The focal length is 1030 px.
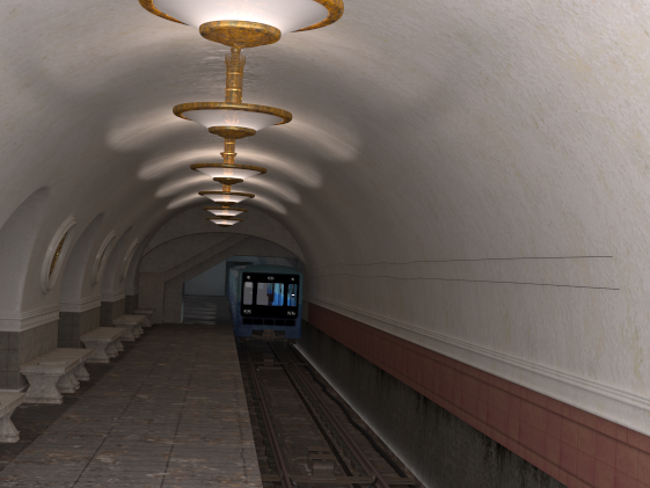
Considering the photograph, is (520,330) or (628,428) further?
(520,330)

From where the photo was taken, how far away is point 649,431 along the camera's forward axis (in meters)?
6.81

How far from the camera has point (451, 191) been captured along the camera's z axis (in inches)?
424

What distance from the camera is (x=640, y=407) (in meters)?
6.97

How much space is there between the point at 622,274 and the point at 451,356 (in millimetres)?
5693

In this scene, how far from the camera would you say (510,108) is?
297 inches

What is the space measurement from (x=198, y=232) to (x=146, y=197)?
10561 mm

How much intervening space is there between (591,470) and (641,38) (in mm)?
3871

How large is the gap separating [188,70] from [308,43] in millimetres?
1948

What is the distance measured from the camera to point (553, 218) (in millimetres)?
8166

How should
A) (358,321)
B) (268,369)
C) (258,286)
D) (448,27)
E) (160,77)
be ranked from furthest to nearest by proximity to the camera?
(258,286) → (268,369) → (358,321) → (160,77) → (448,27)

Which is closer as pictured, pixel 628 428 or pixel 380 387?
pixel 628 428

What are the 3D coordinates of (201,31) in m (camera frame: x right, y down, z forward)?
(-0.60, -1.03, 5.02)

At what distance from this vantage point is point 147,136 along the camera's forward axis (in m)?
14.3

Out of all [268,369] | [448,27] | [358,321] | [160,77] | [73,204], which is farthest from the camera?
[268,369]

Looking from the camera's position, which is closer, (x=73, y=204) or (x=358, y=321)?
(x=73, y=204)

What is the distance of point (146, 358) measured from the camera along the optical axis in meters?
21.3

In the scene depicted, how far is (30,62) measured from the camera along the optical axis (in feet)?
26.0

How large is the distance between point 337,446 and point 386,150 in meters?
7.25

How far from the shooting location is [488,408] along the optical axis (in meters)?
11.0

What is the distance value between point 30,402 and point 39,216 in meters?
2.59

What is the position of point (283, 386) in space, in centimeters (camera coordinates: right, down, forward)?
(-111, 381, 2732)

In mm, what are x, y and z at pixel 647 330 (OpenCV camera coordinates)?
(2159, 583, 6872)
